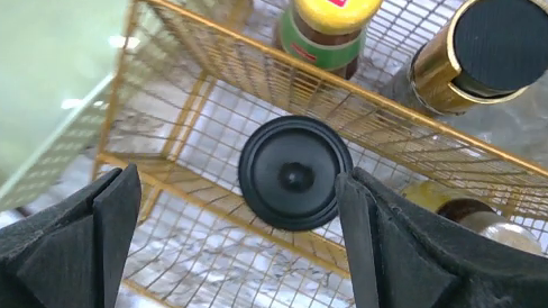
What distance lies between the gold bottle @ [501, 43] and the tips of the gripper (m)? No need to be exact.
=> It's 0.11 meters.
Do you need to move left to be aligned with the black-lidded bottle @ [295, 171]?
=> No
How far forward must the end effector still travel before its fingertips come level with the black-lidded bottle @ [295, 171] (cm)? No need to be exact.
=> 3 centimeters along the approach axis.
